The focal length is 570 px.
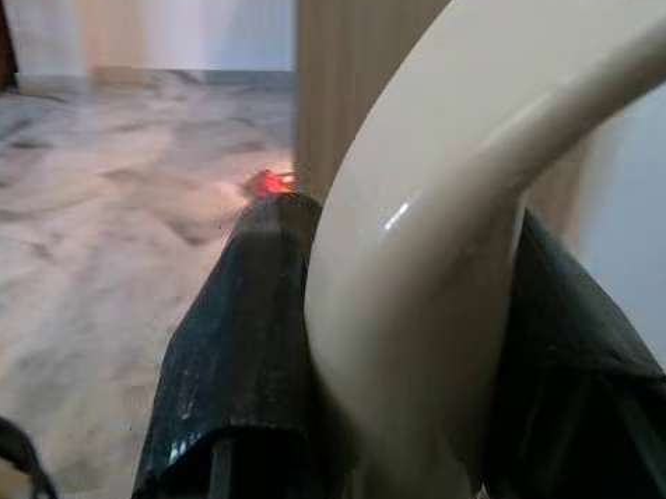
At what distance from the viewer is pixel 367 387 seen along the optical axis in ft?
0.19

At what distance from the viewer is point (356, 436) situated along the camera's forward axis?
0.201 ft

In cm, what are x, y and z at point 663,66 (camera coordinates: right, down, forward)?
(3.4, -1.9, 6.0)

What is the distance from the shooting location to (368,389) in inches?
2.28

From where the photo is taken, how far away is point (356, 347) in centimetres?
5.7

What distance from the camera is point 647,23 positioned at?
2.29 inches

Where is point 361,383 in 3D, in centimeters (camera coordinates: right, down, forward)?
(0.3, 1.3, 5.8)

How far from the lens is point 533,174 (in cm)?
7.0

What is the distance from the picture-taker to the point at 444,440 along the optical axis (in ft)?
0.21

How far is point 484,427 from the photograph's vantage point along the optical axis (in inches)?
2.63

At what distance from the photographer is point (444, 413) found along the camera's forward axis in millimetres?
62
